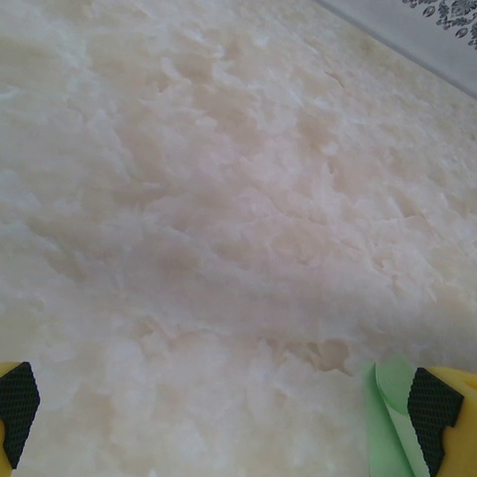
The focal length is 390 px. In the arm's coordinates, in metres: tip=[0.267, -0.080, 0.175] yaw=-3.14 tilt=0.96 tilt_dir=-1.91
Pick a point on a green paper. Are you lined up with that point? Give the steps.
Green paper: pixel (393, 444)
Going straight down, the gripper lands at: (102, 404)
Offset right in the picture ≈ 0.222 m
Offset up in the picture ≈ -0.025 m
Picture right, in the arm's axes = (cos(yaw), sin(yaw)) = (cos(-3.14), sin(-3.14)) = (-1.000, -0.002)
Picture up, in the arm's axes = (-sin(yaw), cos(yaw)) = (0.002, -1.000)
Move = offset right × picture right + offset up × picture up = 0.222 × (-1.000, -0.002) + (-0.025) × (0.002, -1.000) = (-0.222, 0.025) m
Goal = tip + move = (0.267, -0.080) + (-0.222, 0.025) = (0.045, -0.055) m
Length of the move = √((-0.222)² + 0.025²) = 0.223 m
Lined up (within 0.02 m)? 0.223 ≥ 0.02, so no
